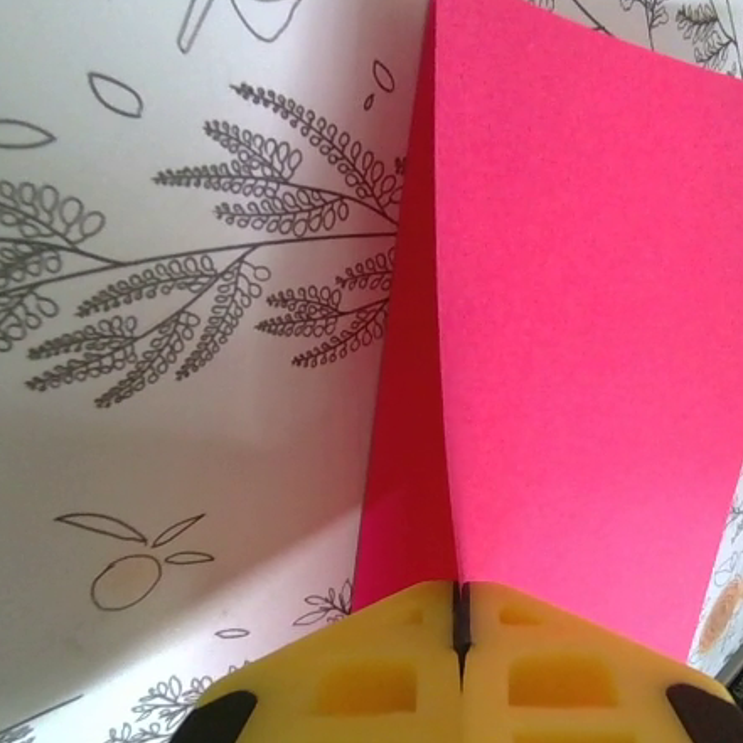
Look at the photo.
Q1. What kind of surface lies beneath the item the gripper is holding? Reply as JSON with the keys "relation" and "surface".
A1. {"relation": "under", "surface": "white surface with black plant drawings"}

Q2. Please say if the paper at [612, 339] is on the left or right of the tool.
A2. Right.

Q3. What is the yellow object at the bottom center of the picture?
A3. It is the yellow pair of fingers of the gripper.

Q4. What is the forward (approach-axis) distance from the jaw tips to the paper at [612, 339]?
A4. 1.1 inches.

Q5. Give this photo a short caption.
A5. Gripper holding folded pink paper

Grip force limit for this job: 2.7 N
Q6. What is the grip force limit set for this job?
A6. 2.7 N

